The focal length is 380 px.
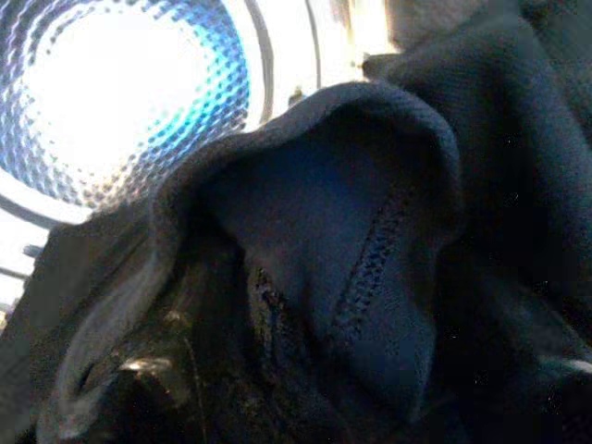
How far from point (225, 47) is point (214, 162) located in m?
0.400

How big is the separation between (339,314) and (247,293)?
2.1 centimetres

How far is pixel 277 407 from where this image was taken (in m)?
0.079

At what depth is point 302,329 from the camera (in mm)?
82

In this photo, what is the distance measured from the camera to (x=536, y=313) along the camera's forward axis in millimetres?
61

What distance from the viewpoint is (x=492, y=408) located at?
0.202 ft

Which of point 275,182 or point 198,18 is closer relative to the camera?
point 275,182

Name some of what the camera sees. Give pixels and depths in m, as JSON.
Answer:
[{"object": "dark navy garment", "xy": [370, 268], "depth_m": 0.077}]

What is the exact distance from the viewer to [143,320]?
0.203 feet

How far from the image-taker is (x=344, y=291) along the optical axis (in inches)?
3.08

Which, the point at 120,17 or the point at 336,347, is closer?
the point at 336,347

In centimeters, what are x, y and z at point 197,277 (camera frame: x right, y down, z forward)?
(-1.9, 1.1, 7.0)

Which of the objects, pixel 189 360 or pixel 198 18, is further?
pixel 198 18

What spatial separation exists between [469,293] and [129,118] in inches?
16.54

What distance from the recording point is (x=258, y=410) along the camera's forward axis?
0.077 m

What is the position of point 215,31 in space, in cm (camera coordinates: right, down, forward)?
(-9.2, -20.5, 40.8)

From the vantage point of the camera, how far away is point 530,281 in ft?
0.221

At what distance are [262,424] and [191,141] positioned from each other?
391 millimetres
